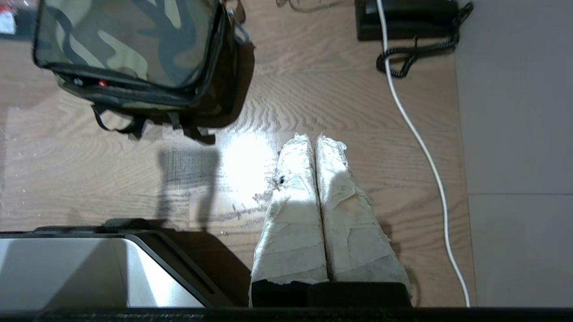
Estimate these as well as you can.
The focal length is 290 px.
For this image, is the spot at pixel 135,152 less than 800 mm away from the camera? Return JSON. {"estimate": true}
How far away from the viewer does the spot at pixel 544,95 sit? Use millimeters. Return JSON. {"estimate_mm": 411}
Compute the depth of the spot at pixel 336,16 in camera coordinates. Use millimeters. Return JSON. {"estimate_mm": 661}
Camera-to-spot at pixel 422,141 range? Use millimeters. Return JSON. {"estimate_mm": 624}
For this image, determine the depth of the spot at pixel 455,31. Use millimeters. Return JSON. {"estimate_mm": 608}
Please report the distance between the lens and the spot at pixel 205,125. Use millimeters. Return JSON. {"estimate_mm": 645}
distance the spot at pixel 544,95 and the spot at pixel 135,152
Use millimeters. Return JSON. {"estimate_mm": 747}
